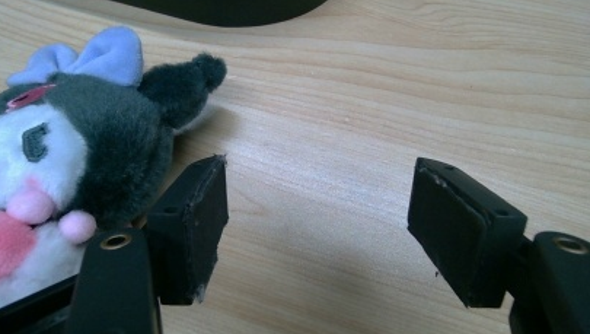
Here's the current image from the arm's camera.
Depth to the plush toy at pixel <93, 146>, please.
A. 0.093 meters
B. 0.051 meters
A
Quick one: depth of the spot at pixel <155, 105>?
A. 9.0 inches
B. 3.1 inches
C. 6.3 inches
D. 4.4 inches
D
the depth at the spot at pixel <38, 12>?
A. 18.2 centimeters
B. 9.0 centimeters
A
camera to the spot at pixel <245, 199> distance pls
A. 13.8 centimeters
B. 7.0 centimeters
A
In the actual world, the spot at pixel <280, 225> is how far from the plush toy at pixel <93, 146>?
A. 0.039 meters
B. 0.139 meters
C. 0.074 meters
C
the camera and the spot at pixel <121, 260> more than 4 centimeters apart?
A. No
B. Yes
B
